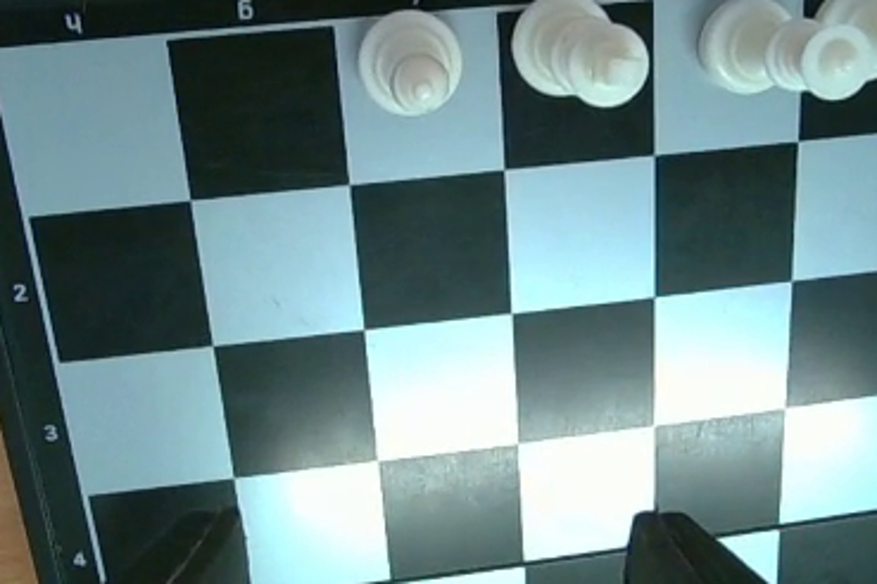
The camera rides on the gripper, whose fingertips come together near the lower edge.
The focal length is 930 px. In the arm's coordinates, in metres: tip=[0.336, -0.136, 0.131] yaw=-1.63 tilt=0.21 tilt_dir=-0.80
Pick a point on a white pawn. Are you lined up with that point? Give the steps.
White pawn: pixel (407, 55)
Where the gripper would land: (369, 265)
Offset right in the image ≈ 0.008 m
Offset up in the image ≈ 0.043 m
Image right, in the arm's axes = (cos(yaw), sin(yaw)) = (cos(-1.63), sin(-1.63)) = (-0.059, -0.998)
Image up, in the arm's axes = (-sin(yaw), cos(yaw)) = (0.998, -0.059)
Move = offset right × image right + offset up × image up = 0.008 × (-0.059, -0.998) + 0.043 × (0.998, -0.059) = (0.042, -0.011) m
Goal = tip + move = (0.336, -0.136) + (0.042, -0.011) = (0.378, -0.147) m
Distance to move = √(0.042² + (-0.011)²) = 0.043 m
Lined up (within 0.02 m)? 0.043 ≥ 0.02, so no
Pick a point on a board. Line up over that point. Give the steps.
Board: pixel (856, 333)
Where the gripper would land: (369, 265)
Offset right in the image ≈ 0.110 m
Offset up in the image ≈ -0.022 m
Image right, in the arm's axes = (cos(yaw), sin(yaw)) = (cos(-1.63), sin(-1.63)) = (-0.059, -0.998)
Image up, in the arm's axes = (-sin(yaw), cos(yaw)) = (0.998, -0.059)
Move = offset right × image right + offset up × image up = 0.110 × (-0.059, -0.998) + (-0.022) × (0.998, -0.059) = (-0.028, -0.108) m
Goal = tip + move = (0.336, -0.136) + (-0.028, -0.108) = (0.308, -0.244) m
Distance to move = √((-0.028)² + (-0.108)²) = 0.112 m
Lined up before the move (within 0.02 m)? 0.112 ≥ 0.02, so no
